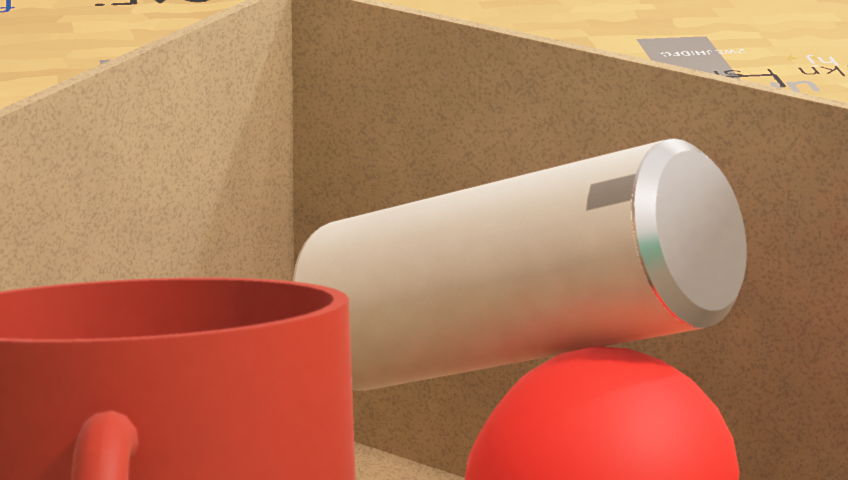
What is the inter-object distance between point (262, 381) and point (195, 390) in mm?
14

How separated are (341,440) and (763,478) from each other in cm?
31.1

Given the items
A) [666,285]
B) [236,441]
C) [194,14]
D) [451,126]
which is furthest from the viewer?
[194,14]

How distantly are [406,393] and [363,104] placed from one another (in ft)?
0.349

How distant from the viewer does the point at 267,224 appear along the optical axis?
81.0 centimetres

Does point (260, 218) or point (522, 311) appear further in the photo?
point (260, 218)

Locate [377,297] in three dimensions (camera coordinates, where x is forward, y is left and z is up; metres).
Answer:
(0.684, 0.014, -0.017)

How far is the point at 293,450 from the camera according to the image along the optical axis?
45.5 cm

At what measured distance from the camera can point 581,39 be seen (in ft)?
4.113

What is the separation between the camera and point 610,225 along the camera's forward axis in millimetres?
632

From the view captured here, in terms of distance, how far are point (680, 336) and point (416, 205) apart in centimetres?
11.1

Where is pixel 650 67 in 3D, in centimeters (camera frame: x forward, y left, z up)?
(72.3, -7.0, 5.3)

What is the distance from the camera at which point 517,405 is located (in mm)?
642

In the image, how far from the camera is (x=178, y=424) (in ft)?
1.446

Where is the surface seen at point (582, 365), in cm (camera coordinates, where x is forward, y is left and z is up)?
(64.4, -4.4, -3.5)

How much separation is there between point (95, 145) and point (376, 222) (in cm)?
9.2

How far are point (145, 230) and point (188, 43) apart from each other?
2.42 inches

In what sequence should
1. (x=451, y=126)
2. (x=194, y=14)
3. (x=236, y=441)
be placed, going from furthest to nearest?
(x=194, y=14) → (x=451, y=126) → (x=236, y=441)

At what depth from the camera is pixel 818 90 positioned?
118.8 centimetres

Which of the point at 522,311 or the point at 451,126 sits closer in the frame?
the point at 522,311

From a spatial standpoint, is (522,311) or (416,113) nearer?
(522,311)

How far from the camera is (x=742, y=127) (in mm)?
713

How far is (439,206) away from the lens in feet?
2.240
